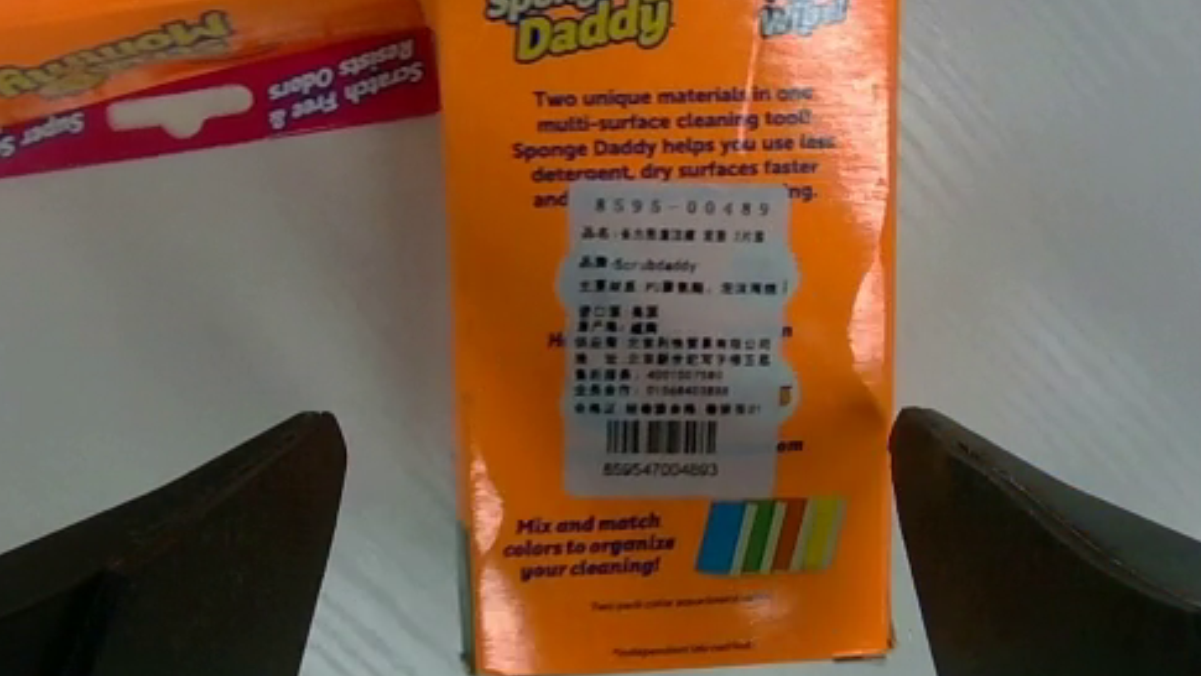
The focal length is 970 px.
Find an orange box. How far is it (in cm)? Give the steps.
Location: (669, 82)
Endpoints: (454, 256), (892, 256)
Size in pixels = 892 − 454 = 438 px
Physical size ≈ 6.8 cm
Depth = focal length × physical size ÷ size in pixels = 970 × 6.8 ÷ 438 = 15.1 cm
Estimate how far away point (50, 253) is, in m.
0.189
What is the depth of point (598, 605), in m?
0.156
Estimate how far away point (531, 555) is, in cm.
15.4
